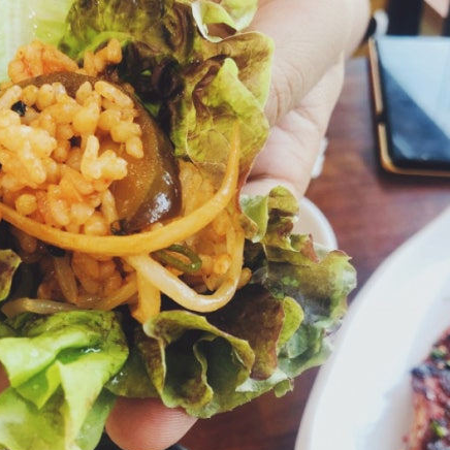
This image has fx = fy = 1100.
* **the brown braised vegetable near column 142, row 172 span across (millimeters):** 34
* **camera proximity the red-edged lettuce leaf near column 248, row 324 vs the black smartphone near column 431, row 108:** red-edged lettuce leaf
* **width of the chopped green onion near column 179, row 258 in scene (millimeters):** 7
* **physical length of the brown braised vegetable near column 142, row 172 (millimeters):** 58
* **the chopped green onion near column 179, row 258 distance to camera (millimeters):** 325
